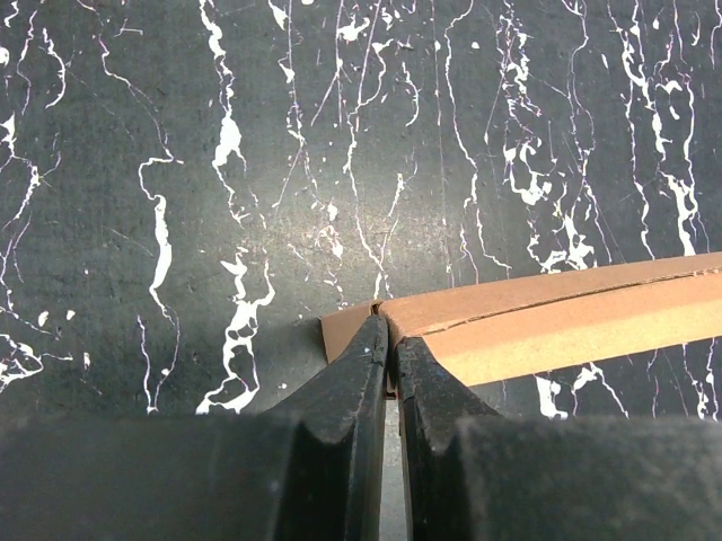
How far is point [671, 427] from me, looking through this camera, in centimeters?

Somewhere near 3.2 cm.

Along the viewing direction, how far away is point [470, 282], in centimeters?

Estimated at 30.1 cm.

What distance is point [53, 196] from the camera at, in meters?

Roughly 0.253 m.

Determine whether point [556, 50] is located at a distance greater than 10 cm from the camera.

Yes.

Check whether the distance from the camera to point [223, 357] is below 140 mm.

No.

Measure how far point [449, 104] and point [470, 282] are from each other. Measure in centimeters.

Somewhere around 11.3 cm.

